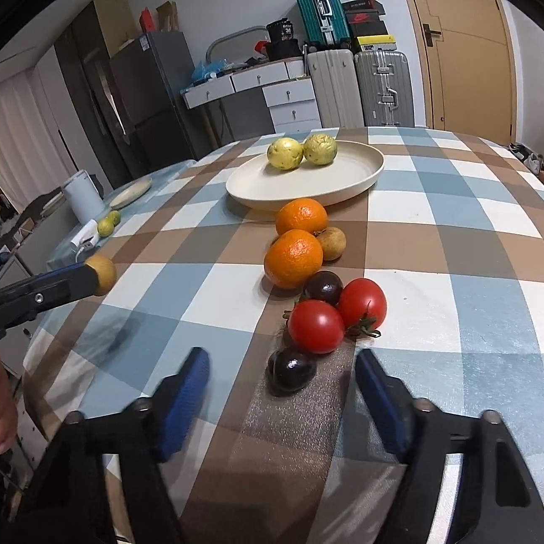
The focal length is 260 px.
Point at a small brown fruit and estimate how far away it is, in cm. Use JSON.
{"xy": [332, 239], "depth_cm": 18.2}
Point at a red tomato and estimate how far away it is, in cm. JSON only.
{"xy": [316, 329], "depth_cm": 12.8}
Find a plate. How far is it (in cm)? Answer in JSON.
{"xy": [135, 189], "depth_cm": 82.3}
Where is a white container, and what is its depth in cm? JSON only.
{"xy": [79, 189], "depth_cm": 77.4}
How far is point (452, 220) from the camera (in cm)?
19.9
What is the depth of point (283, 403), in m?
0.130
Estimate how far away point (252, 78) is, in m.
1.331
